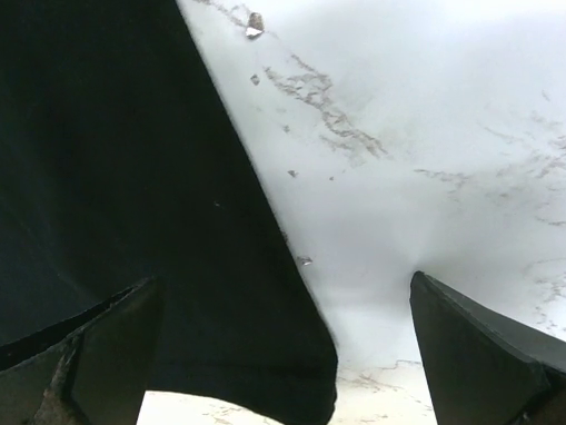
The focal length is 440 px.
Q: Which is the more faraway one, the surface at column 389, row 76 or the surface at column 301, row 168?
A: surface at column 301, row 168
Q: Which is the more faraway one, the surface at column 116, row 342 or the surface at column 156, row 259?
A: surface at column 156, row 259
Q: Find the distance between the surface at column 468, row 6 and the camera. Give it in centimeters. Leave out the unit.
A: 9.9
Q: Let me know the depth of the surface at column 301, row 67. Give it in centimeters. Leave out the unit.
A: 11.9
Q: Along the viewing direction, how far away is the surface at column 509, row 102? Give it in centimeters. Leave out the unit.
A: 10.8
